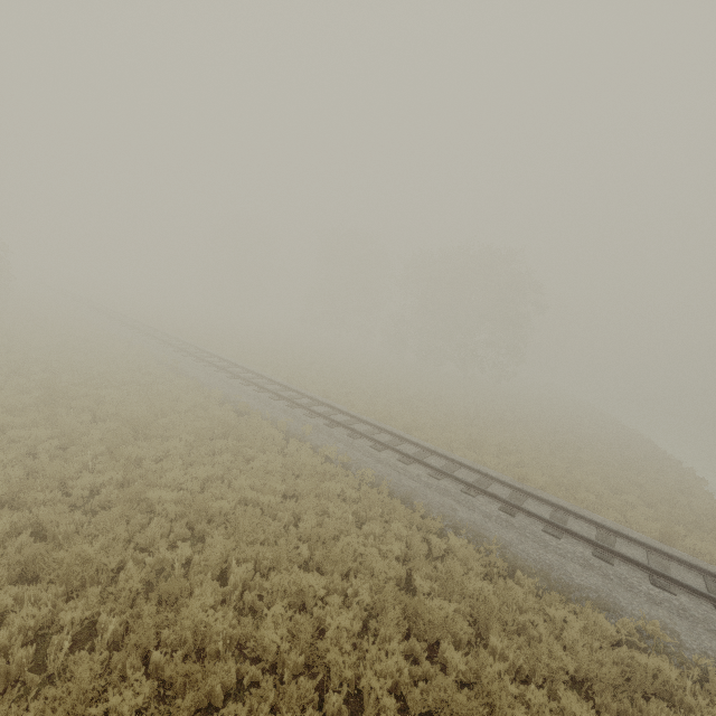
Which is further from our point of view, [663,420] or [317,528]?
[663,420]

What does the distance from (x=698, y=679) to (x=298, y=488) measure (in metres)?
9.09

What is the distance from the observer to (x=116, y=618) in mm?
5340

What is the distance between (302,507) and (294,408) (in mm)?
7306

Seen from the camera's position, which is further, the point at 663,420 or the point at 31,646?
the point at 663,420

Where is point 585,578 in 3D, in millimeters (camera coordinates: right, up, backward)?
(5455, -5294, -8578)

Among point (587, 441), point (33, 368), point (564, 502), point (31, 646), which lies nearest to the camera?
point (31, 646)

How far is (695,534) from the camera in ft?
41.1

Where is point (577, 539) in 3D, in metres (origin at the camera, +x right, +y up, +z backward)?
(6.09, -5.04, -9.92)

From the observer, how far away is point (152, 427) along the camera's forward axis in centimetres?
1161

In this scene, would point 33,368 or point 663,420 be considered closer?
point 33,368

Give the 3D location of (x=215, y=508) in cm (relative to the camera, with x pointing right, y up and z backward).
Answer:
(-328, -346, -824)

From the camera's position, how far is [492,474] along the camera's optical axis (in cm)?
1405

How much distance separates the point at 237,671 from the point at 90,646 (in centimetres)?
217

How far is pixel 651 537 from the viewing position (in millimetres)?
11984

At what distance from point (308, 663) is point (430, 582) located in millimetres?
3193

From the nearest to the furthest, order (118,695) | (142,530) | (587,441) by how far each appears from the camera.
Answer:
(118,695)
(142,530)
(587,441)

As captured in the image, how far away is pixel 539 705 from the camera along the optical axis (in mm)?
5797

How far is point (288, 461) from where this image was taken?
12188 millimetres

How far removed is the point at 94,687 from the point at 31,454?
24.4ft

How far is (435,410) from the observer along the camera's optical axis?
23.8 metres

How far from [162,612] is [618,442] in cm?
2981
